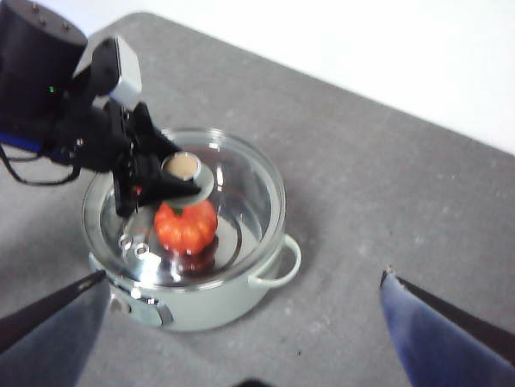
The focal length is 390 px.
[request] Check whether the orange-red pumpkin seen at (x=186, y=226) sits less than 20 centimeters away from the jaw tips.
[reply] Nope
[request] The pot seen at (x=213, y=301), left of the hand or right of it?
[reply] left
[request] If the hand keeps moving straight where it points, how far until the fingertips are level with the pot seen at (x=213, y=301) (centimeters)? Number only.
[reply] 24.3
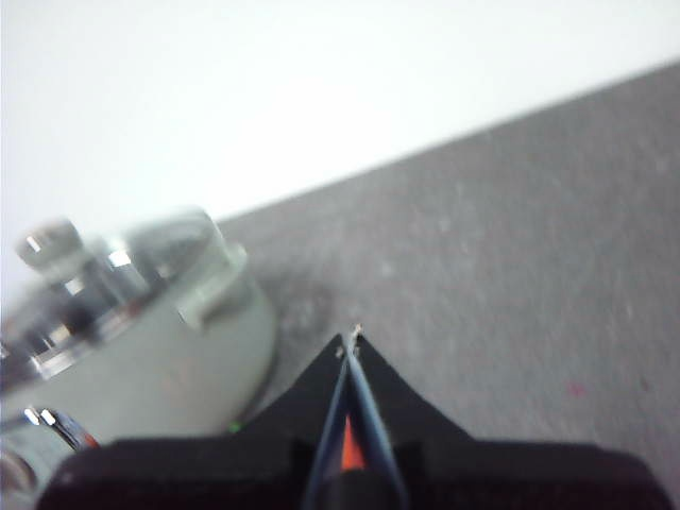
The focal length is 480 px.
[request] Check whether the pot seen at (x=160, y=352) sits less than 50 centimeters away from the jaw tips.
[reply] Yep
